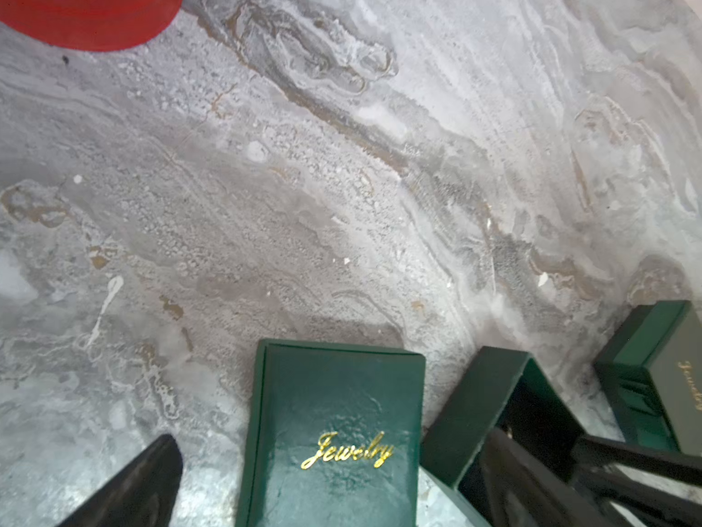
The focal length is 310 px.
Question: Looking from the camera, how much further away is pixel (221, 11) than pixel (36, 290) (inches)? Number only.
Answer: 1.7

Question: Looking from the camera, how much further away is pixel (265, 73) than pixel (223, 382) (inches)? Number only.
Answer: 0.9

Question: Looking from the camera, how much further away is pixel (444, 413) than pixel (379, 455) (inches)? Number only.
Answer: 1.6

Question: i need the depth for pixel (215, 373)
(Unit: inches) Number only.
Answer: 5.3

